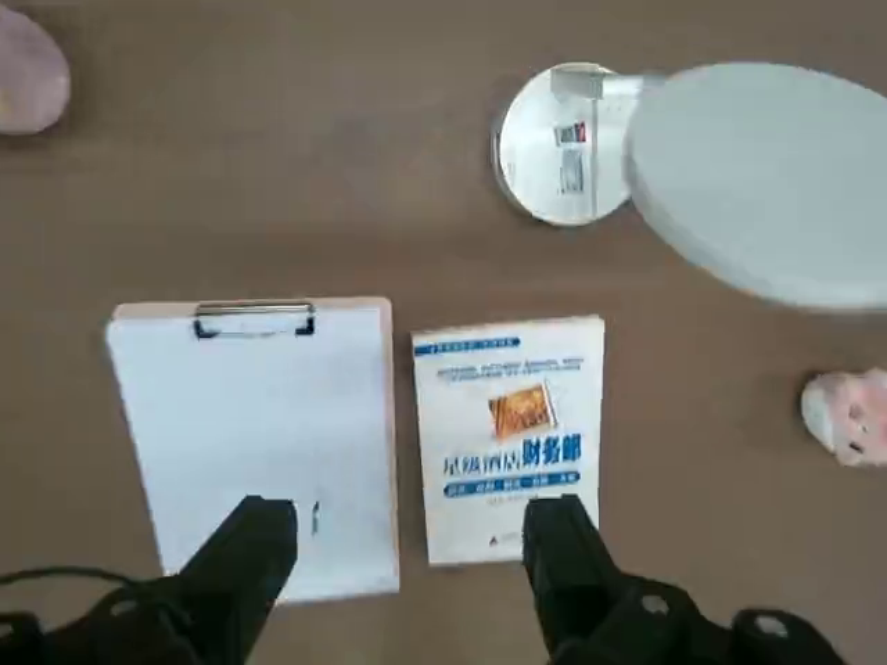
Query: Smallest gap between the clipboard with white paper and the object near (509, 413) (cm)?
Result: 1.9
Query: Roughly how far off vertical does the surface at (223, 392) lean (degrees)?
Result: 89
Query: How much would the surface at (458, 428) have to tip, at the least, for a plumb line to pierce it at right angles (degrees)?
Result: 2
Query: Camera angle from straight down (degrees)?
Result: 19
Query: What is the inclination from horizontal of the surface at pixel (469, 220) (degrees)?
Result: 0
